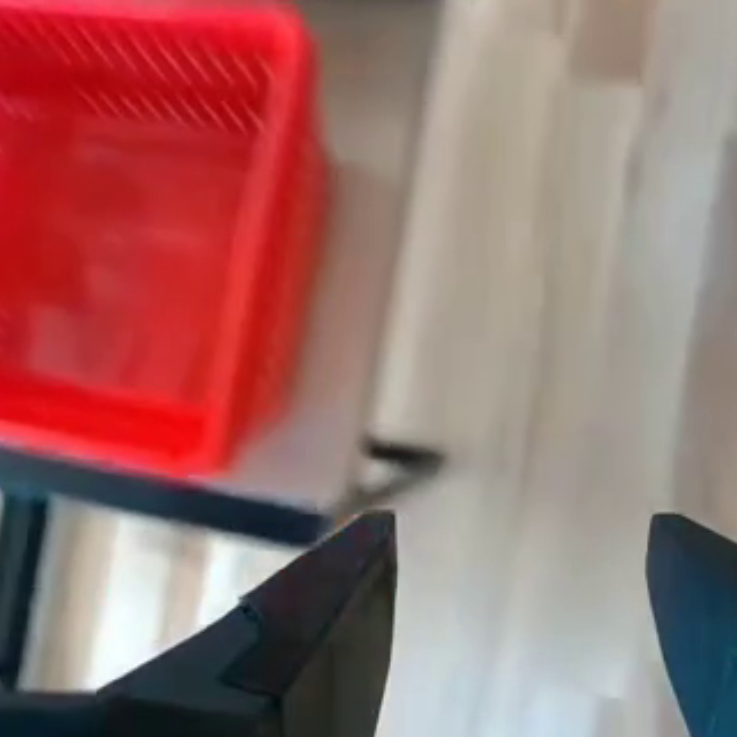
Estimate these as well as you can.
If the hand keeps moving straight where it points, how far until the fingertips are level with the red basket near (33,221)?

About 16.0 cm along the axis.

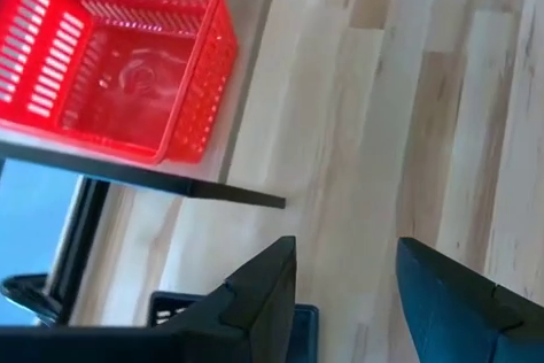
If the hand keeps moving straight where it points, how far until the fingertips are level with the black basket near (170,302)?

About 18.6 cm along the axis.

